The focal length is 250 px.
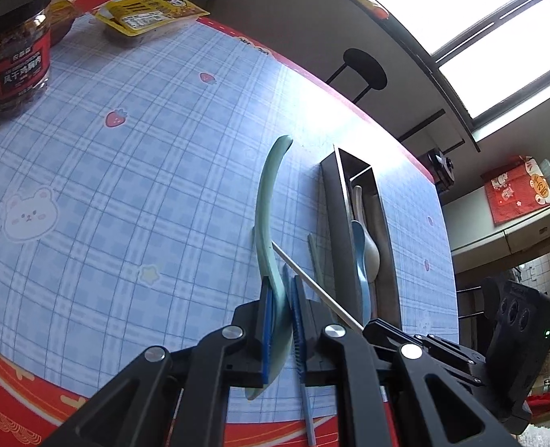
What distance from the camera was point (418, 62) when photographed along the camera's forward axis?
930mm

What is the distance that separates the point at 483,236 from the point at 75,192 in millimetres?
2070

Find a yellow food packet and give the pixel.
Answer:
(147,16)

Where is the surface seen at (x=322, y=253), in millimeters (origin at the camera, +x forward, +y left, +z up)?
(310, -61, -38)

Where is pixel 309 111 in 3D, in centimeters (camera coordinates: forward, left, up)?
(42.3, -6.3, 20.7)

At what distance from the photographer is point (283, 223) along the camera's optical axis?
0.293m

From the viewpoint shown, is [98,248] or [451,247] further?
[451,247]

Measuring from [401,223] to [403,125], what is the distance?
47.63 inches

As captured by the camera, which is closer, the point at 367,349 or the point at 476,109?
the point at 367,349

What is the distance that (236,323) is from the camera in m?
0.086

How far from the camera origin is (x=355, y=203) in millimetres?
367

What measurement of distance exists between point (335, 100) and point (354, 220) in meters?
0.314

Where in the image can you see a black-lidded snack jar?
[15,55]

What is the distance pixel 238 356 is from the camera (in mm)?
71

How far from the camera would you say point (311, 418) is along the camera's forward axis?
8.24 inches

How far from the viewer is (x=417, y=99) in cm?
114.5

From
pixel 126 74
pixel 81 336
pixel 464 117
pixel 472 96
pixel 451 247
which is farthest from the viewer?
pixel 451 247

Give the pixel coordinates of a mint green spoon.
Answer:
(267,216)

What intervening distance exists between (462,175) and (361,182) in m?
1.858

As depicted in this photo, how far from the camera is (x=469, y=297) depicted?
92.44 inches
